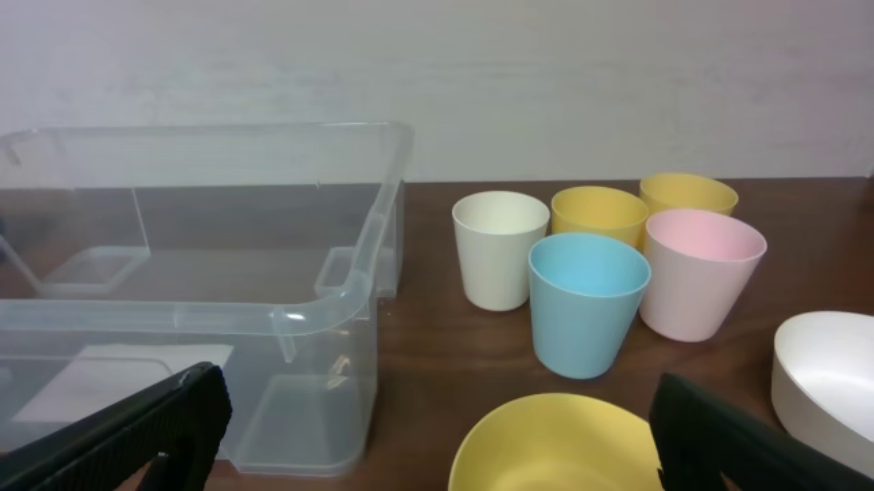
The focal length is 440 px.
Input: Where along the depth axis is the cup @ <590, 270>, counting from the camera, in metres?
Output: Approximately 0.321m
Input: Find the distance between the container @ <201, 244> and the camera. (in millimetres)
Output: Approximately 463mm
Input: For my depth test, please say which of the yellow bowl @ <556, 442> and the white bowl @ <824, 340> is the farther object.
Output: The white bowl
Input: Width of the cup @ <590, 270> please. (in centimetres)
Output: Approximately 6.4cm
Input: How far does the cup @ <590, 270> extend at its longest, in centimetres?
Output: Approximately 9.9cm
